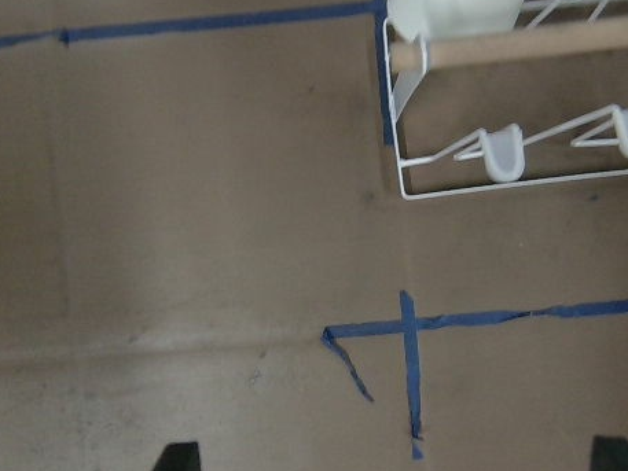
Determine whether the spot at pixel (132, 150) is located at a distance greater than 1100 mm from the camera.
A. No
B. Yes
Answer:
A
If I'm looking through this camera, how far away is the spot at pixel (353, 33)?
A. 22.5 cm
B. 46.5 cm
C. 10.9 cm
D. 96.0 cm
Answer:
B
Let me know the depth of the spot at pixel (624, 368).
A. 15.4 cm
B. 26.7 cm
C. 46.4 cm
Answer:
C
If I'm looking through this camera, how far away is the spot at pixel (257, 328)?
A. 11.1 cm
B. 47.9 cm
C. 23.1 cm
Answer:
B
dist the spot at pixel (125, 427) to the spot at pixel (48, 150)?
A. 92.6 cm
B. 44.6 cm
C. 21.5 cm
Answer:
C
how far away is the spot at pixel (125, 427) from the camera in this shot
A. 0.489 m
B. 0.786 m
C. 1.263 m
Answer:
A
